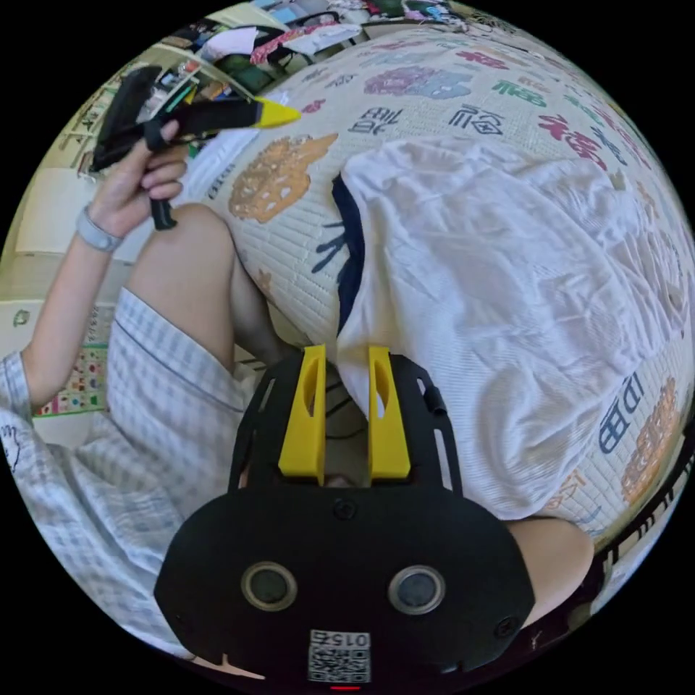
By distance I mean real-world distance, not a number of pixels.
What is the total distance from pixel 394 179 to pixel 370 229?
0.06m

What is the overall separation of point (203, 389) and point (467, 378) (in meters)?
0.24

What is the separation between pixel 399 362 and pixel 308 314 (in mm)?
125

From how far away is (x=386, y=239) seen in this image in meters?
0.15

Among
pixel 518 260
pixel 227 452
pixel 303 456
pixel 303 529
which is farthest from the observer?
pixel 227 452

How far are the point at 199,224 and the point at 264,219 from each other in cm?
12.2

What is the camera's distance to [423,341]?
0.14 metres

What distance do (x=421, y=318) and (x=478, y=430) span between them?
0.09 metres

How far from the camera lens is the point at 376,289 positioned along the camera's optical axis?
0.15 metres

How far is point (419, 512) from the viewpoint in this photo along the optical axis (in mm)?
42

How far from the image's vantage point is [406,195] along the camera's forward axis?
144 millimetres

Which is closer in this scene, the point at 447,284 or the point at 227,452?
the point at 447,284

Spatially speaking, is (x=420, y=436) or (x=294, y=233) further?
(x=294, y=233)

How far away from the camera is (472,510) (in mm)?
41

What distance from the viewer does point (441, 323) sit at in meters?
0.13

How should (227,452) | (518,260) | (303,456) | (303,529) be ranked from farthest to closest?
(227,452), (518,260), (303,456), (303,529)

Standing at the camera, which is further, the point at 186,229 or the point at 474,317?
the point at 186,229

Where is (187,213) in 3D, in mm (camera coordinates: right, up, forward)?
(-256, 225, 220)

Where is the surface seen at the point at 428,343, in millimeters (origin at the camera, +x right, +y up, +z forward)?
(57, 7, 134)

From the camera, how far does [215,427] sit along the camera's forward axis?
0.579 feet

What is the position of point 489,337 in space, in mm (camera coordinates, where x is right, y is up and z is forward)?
(98, 11, 119)

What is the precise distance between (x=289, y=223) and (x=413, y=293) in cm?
15.8

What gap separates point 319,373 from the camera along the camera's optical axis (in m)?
0.10
